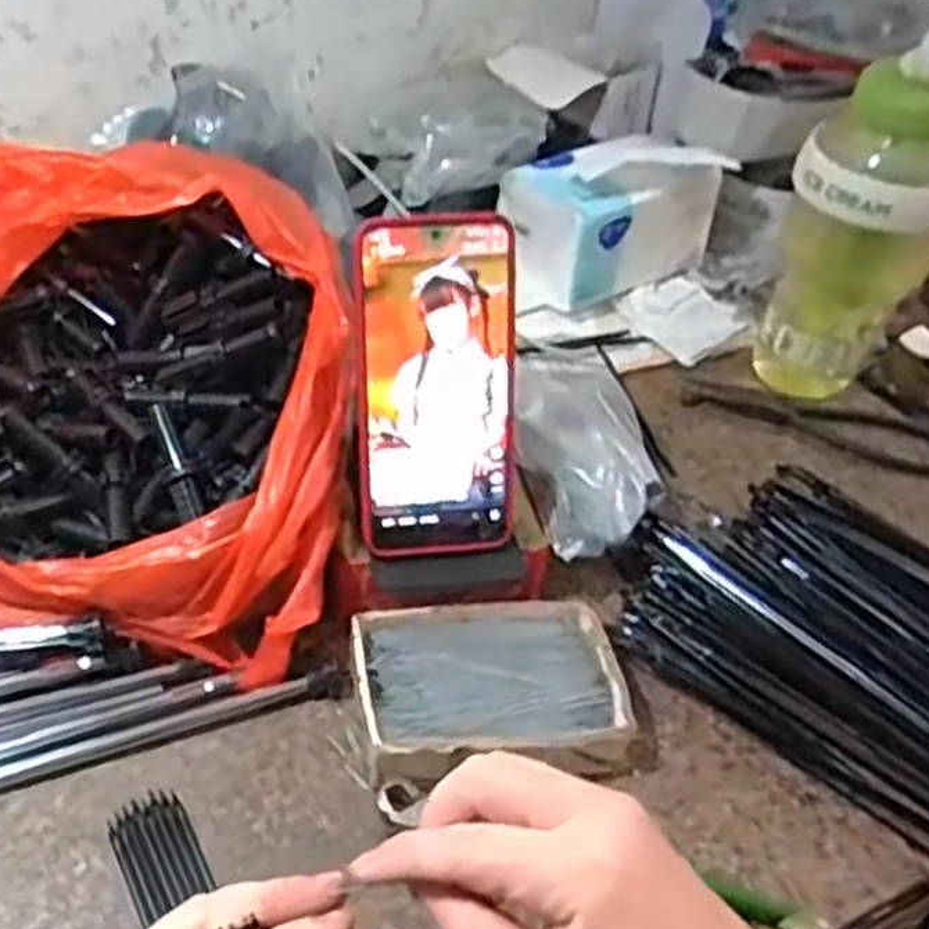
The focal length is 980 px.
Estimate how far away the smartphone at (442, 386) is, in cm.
48.4
